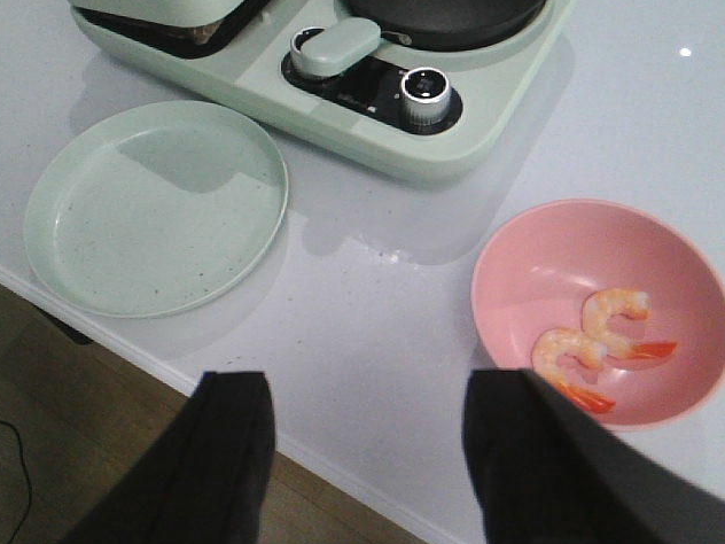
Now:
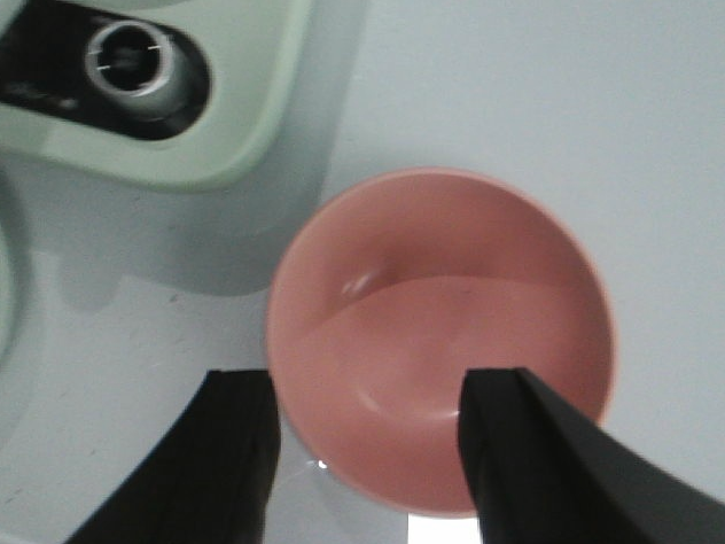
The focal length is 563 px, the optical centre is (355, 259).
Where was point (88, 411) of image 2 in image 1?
[303, 315]
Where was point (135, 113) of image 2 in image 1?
[415, 116]
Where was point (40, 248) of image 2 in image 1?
[295, 210]
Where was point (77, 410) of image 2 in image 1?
[296, 313]
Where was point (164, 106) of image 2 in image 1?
[433, 116]
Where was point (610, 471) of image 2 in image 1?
on the gripper
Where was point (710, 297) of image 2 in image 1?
out of view
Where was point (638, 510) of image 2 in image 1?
on the gripper
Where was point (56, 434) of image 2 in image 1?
[277, 325]
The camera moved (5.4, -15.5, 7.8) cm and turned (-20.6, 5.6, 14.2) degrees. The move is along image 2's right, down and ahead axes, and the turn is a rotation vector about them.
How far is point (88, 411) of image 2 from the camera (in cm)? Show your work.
Same point in image 1: (303, 315)
Lens distortion: small
Without the rotation = (303, 315) rotated by (20.6, -5.6, -14.2) degrees = (235, 129)
Disparity in y = 129 - 411 = -282 px
Pixels from centre = 129 - 259 = -130 px
Depth = (focal length · move down - pixels from centre · move ahead) / disparity = (563 · (-15.5) - (-130) · 7.8) / (-282) = (-8726.5 - (-1014)) / (-282) = -7712.5 / (-282) = 27.3 cm
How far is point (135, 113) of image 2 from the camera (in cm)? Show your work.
Same point in image 1: (415, 116)
Lens distortion: small
Without the rotation = (415, 116) rotated by (20.6, -5.6, -14.2) degrees = (294, -136)
Disparity in y = -136 - 113 = -249 px
Pixels from centre = -136 - 259 = -395 px
Depth = (focal length · move down - pixels from centre · move ahead) / disparity = (563 · (-15.5) - (-395) · 7.8) / (-249) = (-8726.5 - (-3081)) / (-249) = -5645.5 / (-249) = 22.7 cm
